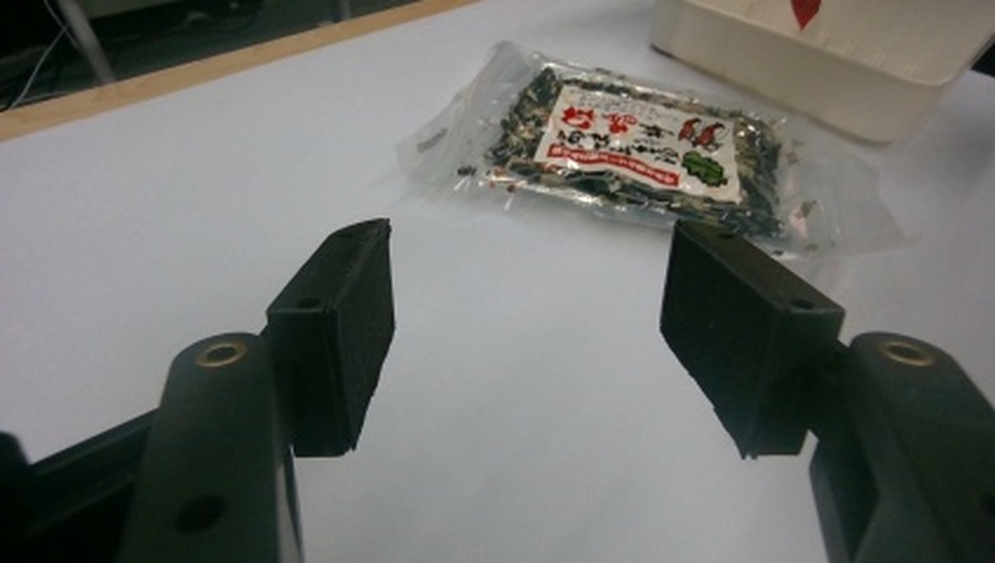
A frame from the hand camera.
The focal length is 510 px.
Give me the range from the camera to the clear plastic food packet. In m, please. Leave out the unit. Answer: 0.314
